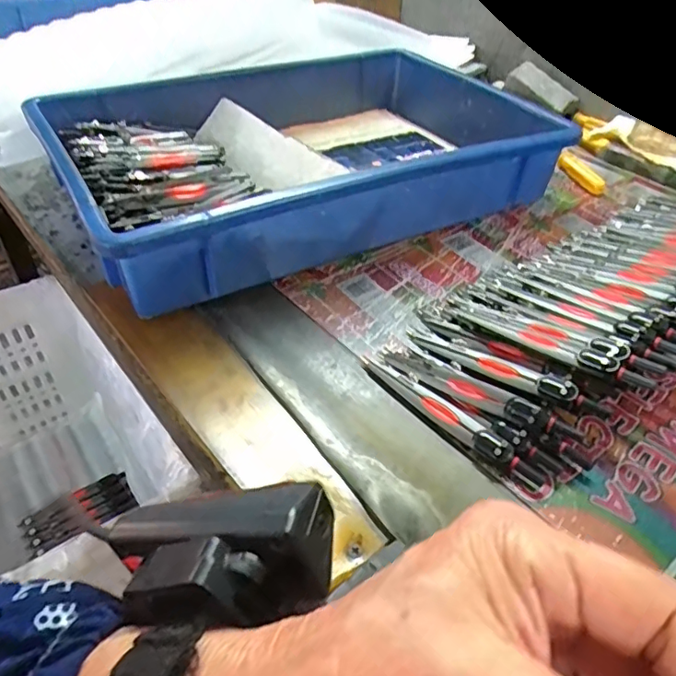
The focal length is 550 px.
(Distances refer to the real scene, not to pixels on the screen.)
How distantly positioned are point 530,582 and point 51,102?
1.720 ft

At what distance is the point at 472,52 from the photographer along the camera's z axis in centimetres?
76.4

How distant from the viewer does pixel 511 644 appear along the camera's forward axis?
0.122m

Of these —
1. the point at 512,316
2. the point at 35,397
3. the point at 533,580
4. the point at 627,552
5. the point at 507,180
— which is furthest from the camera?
the point at 35,397

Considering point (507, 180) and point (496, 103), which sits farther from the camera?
point (496, 103)

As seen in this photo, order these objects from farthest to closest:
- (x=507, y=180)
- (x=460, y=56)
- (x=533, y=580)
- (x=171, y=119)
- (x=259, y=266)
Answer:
(x=460, y=56) → (x=171, y=119) → (x=507, y=180) → (x=259, y=266) → (x=533, y=580)

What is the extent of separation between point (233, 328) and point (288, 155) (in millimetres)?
189

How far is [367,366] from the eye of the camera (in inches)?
14.31

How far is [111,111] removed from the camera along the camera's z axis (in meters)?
0.512

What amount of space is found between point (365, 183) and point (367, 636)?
0.341 metres

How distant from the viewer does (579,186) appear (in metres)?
0.562

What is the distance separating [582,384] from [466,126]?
377 mm

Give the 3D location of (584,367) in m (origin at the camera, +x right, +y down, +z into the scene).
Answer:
(0.142, 0.017, 0.320)

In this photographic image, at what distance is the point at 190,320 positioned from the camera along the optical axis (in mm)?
389

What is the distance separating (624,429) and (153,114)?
0.495 metres

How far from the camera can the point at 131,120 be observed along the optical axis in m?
0.531

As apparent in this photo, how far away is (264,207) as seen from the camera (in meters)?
0.375

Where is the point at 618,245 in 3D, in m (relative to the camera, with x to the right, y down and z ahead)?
(0.226, -0.074, 0.445)

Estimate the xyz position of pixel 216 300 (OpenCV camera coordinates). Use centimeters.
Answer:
(-8.8, -2.7, 40.3)

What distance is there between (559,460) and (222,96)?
0.481m

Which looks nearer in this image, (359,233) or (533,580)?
(533,580)

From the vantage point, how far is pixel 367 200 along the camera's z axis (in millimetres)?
421

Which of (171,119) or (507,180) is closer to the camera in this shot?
(507,180)
